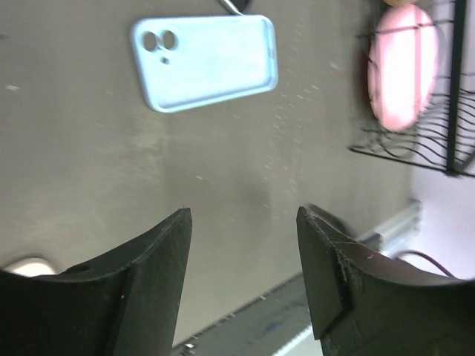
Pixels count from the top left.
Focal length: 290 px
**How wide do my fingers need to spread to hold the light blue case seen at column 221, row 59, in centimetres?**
7.9 centimetres wide.

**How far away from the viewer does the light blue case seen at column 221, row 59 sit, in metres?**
That's 0.291 metres.

